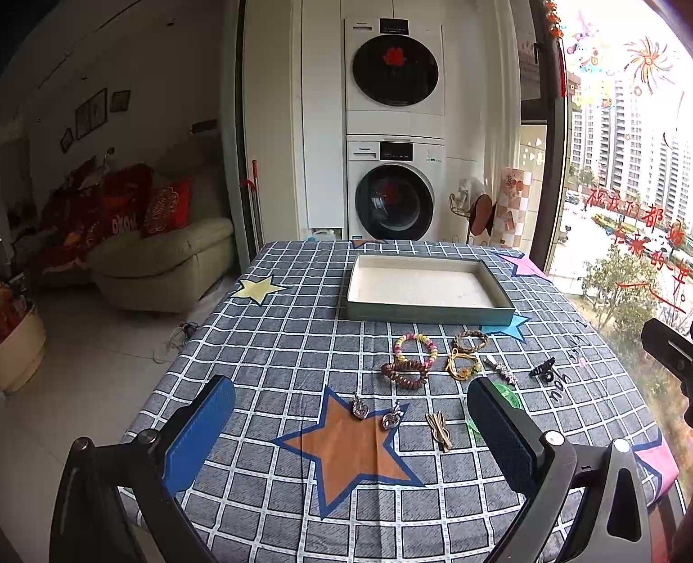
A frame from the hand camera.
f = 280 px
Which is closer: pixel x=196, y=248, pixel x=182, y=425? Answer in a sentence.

Of pixel x=196, y=248 and pixel x=182, y=425, the camera is closer to pixel x=182, y=425.

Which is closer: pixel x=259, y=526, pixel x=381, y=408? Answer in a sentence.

Of pixel x=259, y=526 and pixel x=381, y=408, the camera is closer to pixel x=259, y=526.

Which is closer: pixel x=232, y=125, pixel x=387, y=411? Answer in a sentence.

Of pixel x=232, y=125 and pixel x=387, y=411, the camera is closer to pixel x=387, y=411.

